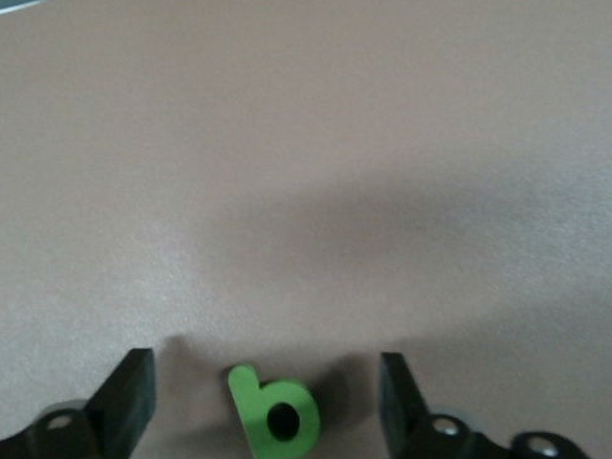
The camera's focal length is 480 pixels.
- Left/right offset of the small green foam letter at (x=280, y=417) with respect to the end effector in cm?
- Right by 0.5 cm
